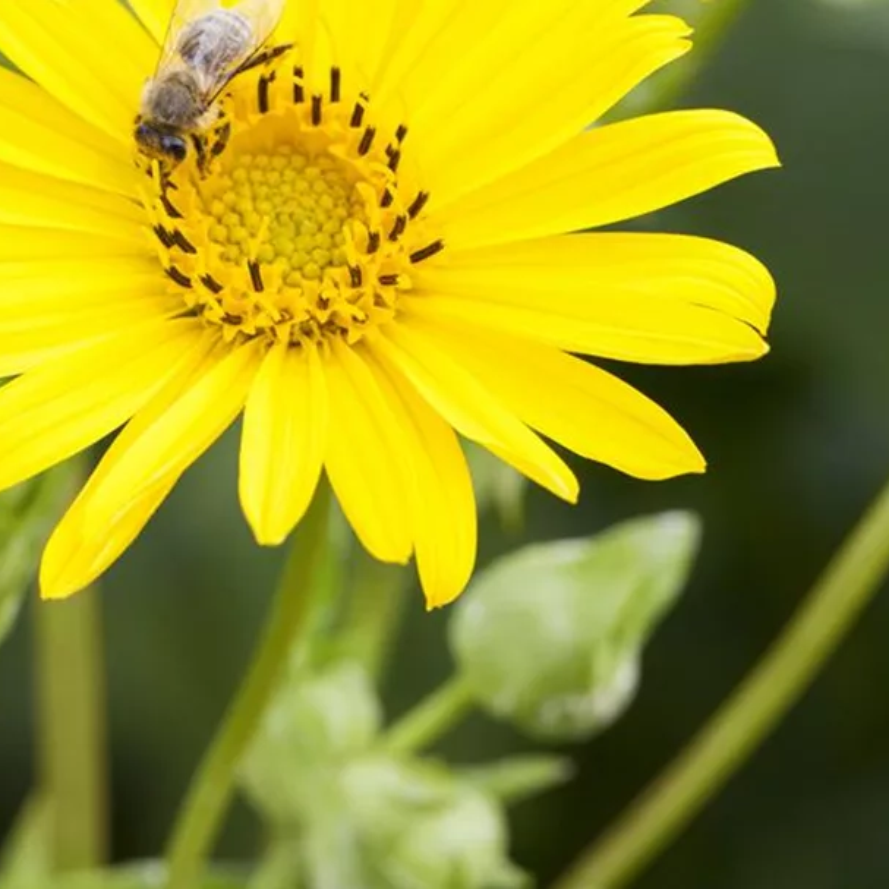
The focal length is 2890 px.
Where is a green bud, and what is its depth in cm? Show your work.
Position in the image: (570, 624)
Edges: (479, 700), (696, 519)
Size in the image = √((696 - 479)² + (700 - 519)²) = 283 px
Physical size ≈ 1.9 cm
Distance = focal length × physical size / size in the image = 2890 × 1.9 / 283 = 19.4 cm
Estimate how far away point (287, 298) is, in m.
0.179
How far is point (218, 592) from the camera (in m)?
0.245
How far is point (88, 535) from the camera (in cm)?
15.6
